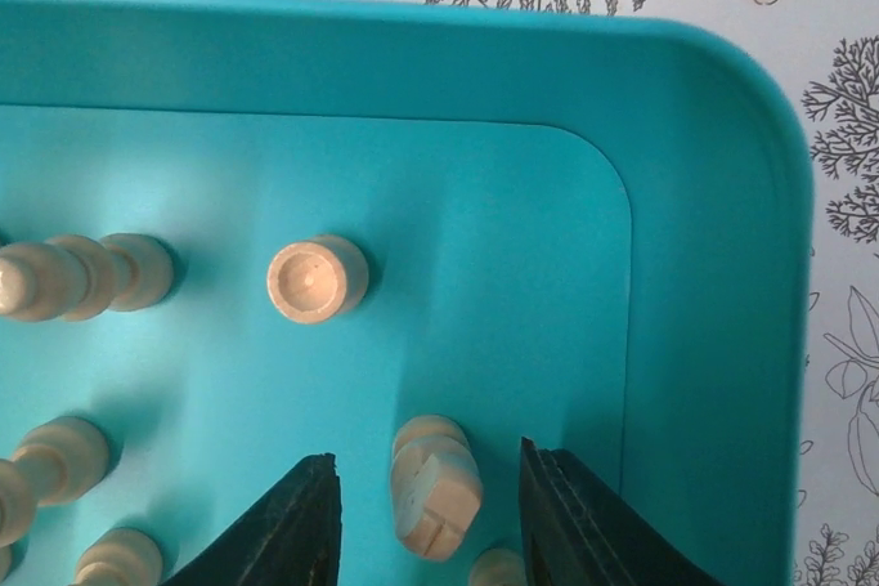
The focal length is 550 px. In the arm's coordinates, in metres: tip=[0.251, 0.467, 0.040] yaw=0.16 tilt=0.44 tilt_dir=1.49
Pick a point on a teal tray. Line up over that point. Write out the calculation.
Teal tray: at (551, 160)
Where the gripper would land: (442, 485)
Gap right in the image ≈ 0.027 m
Gap up in the image ≈ 0.061 m
Image right, in the arm's axes = (cos(yaw), sin(yaw)) = (cos(0.16), sin(0.16)) = (0.987, 0.159)
Image up, in the arm's axes = (-sin(yaw), cos(yaw)) = (-0.159, 0.987)
Move = gap right · image right + gap up · image up = 0.027 · (0.987, 0.159) + 0.061 · (-0.159, 0.987) = (0.017, 0.065) m
Target = tip + move = (0.251, 0.467) + (0.017, 0.065) = (0.268, 0.532) m
Length of the move = √(0.017² + 0.065²) = 0.067 m
Lined up already (within 0.02 m)? 0.067 ≥ 0.02, so no
